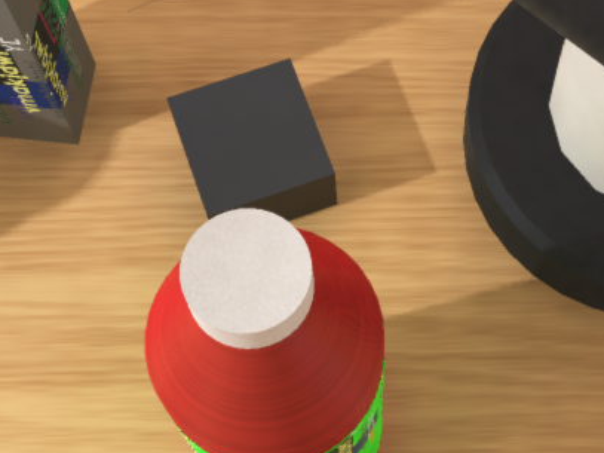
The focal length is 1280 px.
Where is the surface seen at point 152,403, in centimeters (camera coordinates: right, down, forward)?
(-5.4, 6.4, 47.0)

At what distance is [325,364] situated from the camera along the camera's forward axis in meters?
0.320

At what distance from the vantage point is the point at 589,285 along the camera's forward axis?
1.479 ft

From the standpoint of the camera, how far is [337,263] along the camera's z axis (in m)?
0.337

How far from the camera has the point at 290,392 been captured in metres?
0.318

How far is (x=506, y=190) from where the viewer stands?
0.454 meters

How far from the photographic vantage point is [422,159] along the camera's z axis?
0.498 metres

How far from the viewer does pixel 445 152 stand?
0.499 meters

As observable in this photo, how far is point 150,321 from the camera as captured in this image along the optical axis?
1.129 ft

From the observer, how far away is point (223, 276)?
0.958 feet
